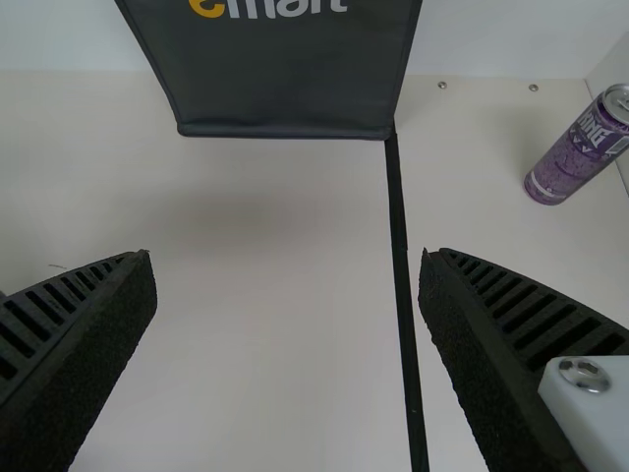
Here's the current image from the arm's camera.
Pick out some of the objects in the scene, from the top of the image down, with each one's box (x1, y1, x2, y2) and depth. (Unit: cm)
1. black emart bag: [116, 0, 421, 140], 44.4 cm
2. purple soda can: [524, 84, 629, 206], 38.4 cm

